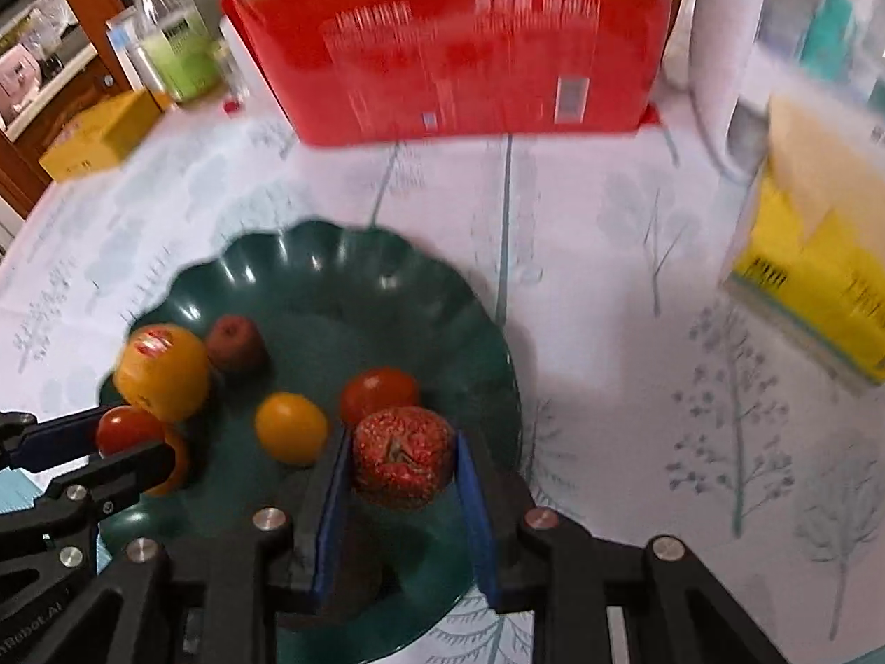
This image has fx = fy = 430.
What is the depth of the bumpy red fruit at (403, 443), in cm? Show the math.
Real size ≈ 2.8 cm
Edge pixels: (403, 407), (403, 508)
Apparent size = 508 - 407 = 101 px
Depth = focal length * real size / apparent size = 430 * 2.8 / 101 = 11.9 cm
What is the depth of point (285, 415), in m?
0.180
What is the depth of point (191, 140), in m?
0.383
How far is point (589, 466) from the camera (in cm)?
18.0
